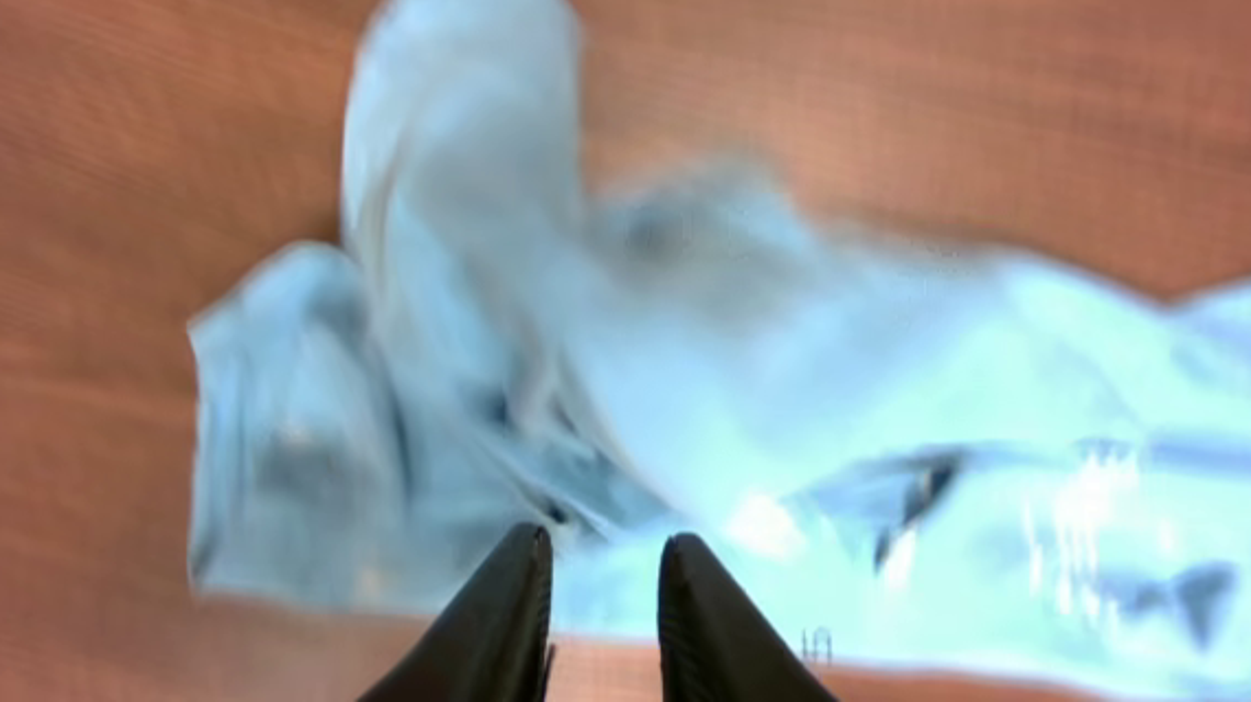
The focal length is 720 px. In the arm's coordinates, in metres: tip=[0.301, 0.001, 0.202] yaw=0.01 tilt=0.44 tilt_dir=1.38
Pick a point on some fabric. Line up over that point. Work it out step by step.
Fabric: at (975, 448)
Spot straight below the gripper: (561, 379)
Gap right in the picture ~ 0.182 m
Gap up in the picture ~ -0.031 m
Picture right, in the arm's axes = (cos(yaw), sin(yaw)) = (cos(0.01), sin(0.01)) = (1.000, 0.010)
Picture up, in the arm's axes = (-sin(yaw), cos(yaw)) = (-0.010, 1.000)
Move = gap right * picture right + gap up * picture up = 0.182 * (1.000, 0.010) + (-0.031) * (-0.010, 1.000) = (0.182, -0.029) m
Goal = tip + move = (0.301, 0.001) + (0.182, -0.029) = (0.483, -0.028) m
Distance to move = sqrt(0.182**2 + (-0.029)**2) = 0.184 m
Lined up before moving (within 0.02 m)? 0.184 >= 0.02, so no
